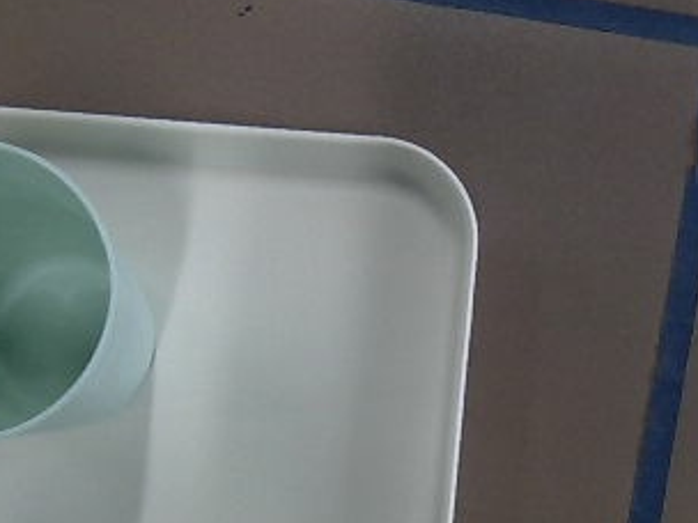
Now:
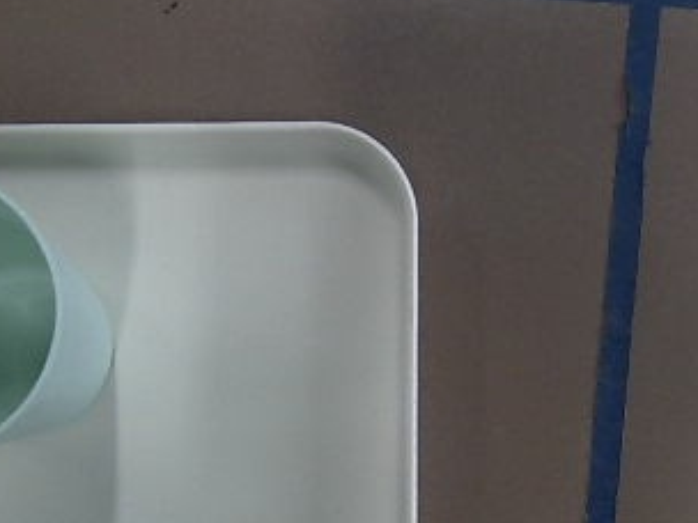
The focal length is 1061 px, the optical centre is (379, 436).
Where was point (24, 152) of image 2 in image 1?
[82, 141]
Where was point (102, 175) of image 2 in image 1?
[158, 171]
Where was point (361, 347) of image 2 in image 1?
[407, 369]
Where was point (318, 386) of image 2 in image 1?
[359, 405]
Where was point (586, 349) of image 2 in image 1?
[637, 392]
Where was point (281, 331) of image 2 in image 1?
[327, 346]
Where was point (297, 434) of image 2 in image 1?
[334, 452]
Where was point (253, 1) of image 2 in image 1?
[329, 11]
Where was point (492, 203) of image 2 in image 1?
[553, 235]
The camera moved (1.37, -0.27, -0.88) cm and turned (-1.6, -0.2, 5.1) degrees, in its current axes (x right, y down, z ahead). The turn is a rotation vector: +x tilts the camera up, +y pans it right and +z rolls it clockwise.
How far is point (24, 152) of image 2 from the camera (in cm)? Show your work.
In image 1: (82, 141)
Lens distortion: small
Corrected for the turn = (82, 141) rotated by (1.6, 0.2, -5.1) degrees = (57, 137)
Disparity in x = 57 - 24 = 33 px
Pixels from centre = 57 - 379 = -322 px
Depth = (focal length * move right - pixels from centre * move ahead) / disparity = (1061 * 1.37 - (-322) * (-0.88)) / 33 = (1453.57 - 283.36) / 33 = 1170.21 / 33 = 35.5 cm
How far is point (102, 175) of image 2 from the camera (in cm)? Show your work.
In image 1: (158, 171)
Lens distortion: small
Corrected for the turn = (158, 171) rotated by (1.6, 0.2, -5.1) degrees = (136, 160)
Disparity in x = 136 - 102 = 34 px
Pixels from centre = 136 - 379 = -243 px
Depth = (focal length * move right - pixels from centre * move ahead) / disparity = (1061 * 1.37 - (-243) * (-0.88)) / 34 = (1453.57 - 213.84) / 34 = 1239.73 / 34 = 36.5 cm
